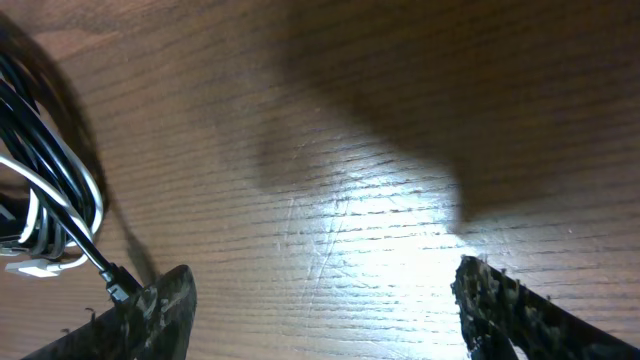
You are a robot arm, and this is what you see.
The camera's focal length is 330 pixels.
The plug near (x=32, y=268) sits 6.8 in from the gripper's fingertips.
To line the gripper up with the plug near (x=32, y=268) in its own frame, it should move 6.0 in to the left and 1.8 in down.
